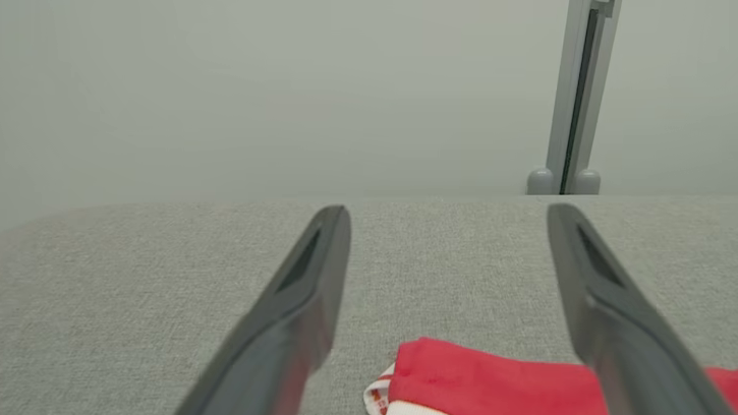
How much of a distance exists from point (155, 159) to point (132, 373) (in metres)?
0.579

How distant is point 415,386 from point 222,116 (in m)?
0.610

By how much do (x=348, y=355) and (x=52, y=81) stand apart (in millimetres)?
684

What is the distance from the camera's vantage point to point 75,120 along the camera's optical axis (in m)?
0.777

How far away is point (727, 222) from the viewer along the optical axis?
362mm

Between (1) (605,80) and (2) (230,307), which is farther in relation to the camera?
(1) (605,80)

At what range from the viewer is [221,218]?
427mm

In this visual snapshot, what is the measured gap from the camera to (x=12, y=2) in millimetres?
698

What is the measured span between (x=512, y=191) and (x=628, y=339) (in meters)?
0.728

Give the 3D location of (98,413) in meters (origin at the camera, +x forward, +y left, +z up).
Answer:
(0.257, 0.124, -0.095)

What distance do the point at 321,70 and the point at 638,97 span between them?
0.462 m

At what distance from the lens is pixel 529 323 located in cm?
27.5

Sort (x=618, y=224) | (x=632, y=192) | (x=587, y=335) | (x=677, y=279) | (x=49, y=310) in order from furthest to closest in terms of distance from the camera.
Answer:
(x=632, y=192), (x=618, y=224), (x=49, y=310), (x=677, y=279), (x=587, y=335)

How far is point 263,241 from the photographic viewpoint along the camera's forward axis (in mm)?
383

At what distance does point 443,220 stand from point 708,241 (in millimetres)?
203

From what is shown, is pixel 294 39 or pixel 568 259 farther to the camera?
pixel 294 39

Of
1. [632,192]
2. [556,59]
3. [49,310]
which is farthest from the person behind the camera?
[632,192]

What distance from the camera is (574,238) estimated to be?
0.089 meters

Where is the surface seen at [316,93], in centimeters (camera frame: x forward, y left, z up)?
(72.2, 7.3, 16.3)

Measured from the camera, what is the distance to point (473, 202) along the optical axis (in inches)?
16.58

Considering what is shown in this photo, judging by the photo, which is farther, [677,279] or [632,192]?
[632,192]

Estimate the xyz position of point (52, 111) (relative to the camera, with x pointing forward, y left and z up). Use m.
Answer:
(0.773, 0.440, 0.137)

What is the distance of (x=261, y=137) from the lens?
765mm
